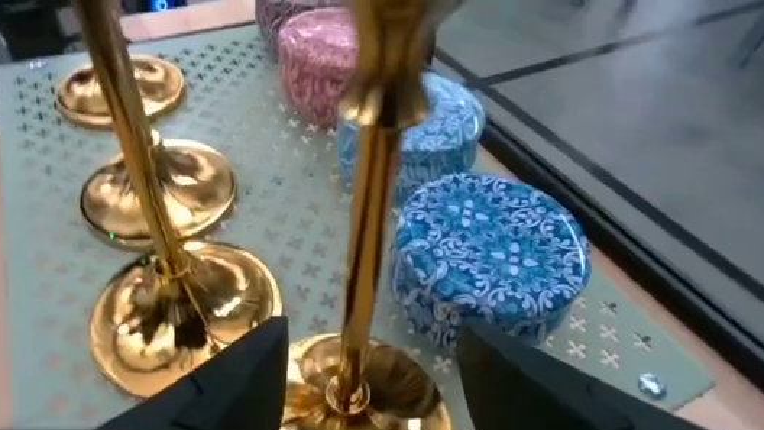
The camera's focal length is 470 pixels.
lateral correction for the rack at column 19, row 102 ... Left.
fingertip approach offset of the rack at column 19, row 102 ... 16.8 centimetres.
